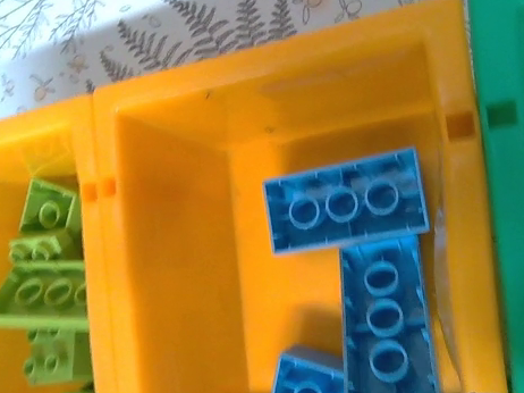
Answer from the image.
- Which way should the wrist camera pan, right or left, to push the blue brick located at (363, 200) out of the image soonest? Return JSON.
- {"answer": "left"}
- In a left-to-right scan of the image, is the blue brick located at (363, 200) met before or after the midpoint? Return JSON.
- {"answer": "after"}
